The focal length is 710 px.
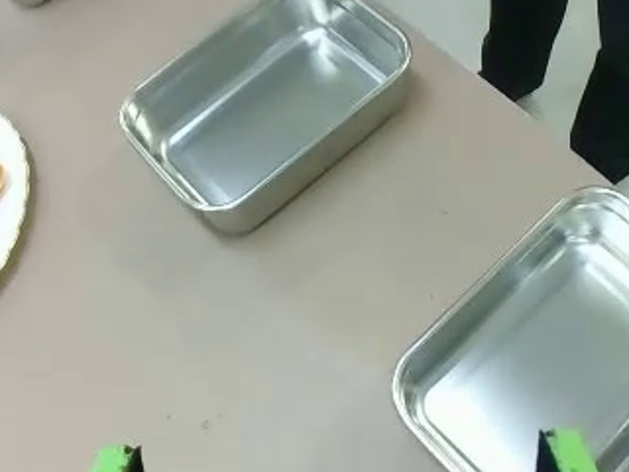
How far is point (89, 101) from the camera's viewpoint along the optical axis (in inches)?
21.82

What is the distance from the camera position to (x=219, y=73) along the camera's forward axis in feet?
1.70

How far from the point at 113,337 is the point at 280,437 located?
13.6cm

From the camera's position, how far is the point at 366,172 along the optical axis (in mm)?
487

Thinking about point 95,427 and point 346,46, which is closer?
point 95,427

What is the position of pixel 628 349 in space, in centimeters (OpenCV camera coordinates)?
(19.6, 6.9, 40.9)

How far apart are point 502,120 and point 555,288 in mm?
129

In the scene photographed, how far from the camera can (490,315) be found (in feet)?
1.39

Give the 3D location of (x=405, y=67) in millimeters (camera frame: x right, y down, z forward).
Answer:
(60, -110, 452)

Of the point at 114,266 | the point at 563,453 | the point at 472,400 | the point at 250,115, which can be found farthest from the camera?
the point at 250,115

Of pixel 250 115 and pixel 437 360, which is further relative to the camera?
pixel 250 115

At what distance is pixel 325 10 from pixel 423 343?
0.27 metres

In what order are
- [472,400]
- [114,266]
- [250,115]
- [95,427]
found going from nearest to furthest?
[472,400]
[95,427]
[114,266]
[250,115]

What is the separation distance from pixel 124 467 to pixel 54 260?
0.40 meters

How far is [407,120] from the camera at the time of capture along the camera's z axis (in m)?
0.50

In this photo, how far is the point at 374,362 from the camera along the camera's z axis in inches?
17.02

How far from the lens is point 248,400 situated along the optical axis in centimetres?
43.4

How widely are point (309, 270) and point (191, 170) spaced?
121 millimetres

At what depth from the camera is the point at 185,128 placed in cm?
52.4

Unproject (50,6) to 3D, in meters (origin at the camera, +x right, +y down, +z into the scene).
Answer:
(-0.248, -0.218, 0.614)

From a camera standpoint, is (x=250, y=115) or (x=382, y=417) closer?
(x=382, y=417)

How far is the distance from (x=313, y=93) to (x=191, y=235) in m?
0.14

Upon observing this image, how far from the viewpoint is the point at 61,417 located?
44.7 cm
